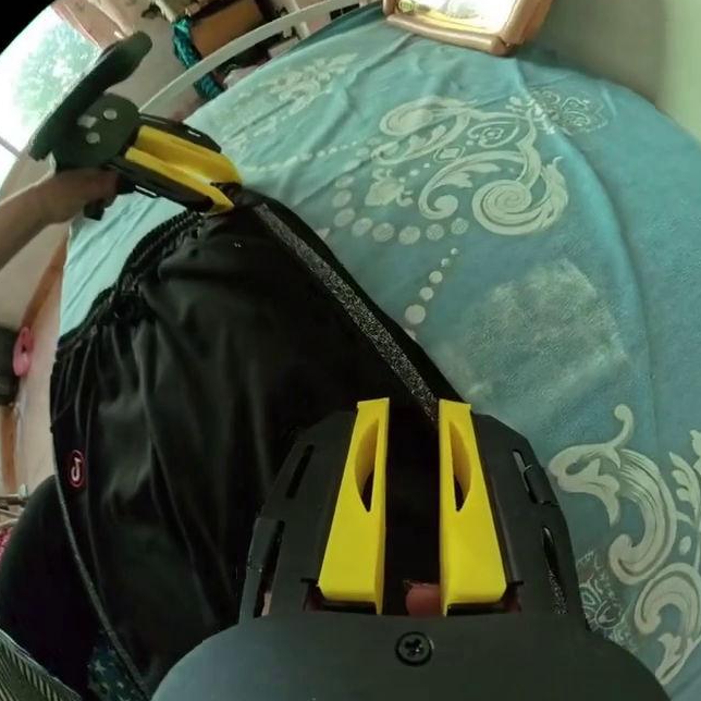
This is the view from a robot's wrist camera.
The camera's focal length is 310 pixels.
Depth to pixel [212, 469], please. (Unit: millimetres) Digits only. 280
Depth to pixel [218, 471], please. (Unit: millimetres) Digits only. 278
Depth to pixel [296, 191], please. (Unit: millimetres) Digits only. 389
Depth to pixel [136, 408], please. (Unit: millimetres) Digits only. 330
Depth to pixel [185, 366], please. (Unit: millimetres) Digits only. 338
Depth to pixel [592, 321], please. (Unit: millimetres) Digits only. 215
